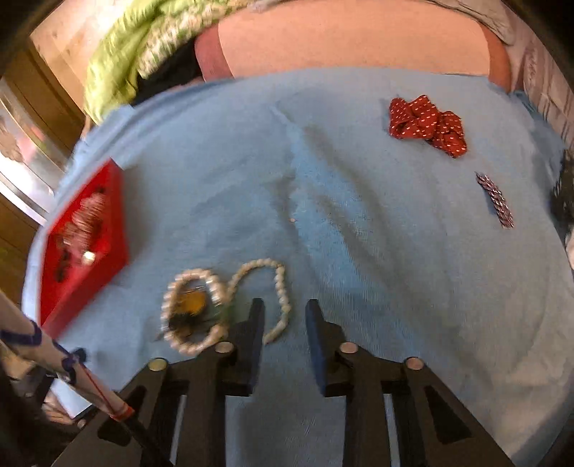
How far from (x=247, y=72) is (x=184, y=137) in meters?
0.254

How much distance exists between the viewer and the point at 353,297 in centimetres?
13.9

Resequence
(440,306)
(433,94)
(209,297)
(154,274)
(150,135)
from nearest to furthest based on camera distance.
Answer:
(440,306)
(209,297)
(154,274)
(433,94)
(150,135)

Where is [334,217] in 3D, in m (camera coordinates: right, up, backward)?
(0.040, 0.023, -0.169)

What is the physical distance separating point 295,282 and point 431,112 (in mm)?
213

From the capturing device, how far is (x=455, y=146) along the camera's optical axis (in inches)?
5.99

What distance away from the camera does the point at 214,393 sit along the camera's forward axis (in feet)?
0.177

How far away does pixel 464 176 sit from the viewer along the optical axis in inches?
6.07

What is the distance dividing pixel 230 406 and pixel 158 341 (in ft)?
0.274

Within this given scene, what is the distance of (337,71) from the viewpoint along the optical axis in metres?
0.302

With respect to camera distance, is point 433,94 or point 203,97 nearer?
point 433,94

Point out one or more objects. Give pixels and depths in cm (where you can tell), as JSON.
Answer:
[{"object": "small patterned clip", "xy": [497, 200]}, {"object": "pink cushion", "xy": [351, 40]}, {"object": "red dotted scrunchie", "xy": [427, 124], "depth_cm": 15.5}]

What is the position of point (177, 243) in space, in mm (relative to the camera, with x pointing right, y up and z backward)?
(-102, 4, -197)

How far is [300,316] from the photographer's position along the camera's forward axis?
0.142m

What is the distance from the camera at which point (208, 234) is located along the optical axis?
19.2cm

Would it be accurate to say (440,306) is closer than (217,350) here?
No

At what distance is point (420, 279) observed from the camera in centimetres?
13.1

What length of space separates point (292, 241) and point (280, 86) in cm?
30.9
